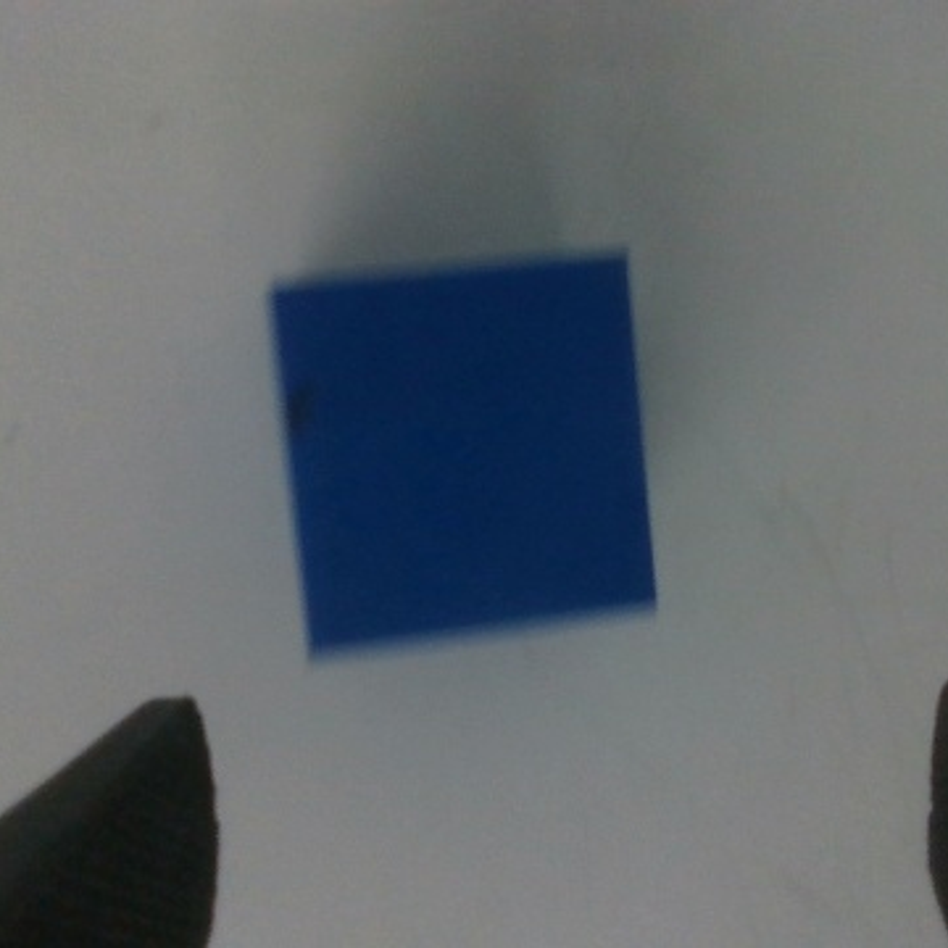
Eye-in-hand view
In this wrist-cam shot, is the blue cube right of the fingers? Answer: no
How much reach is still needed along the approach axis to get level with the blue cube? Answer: 5.7 centimetres or so.
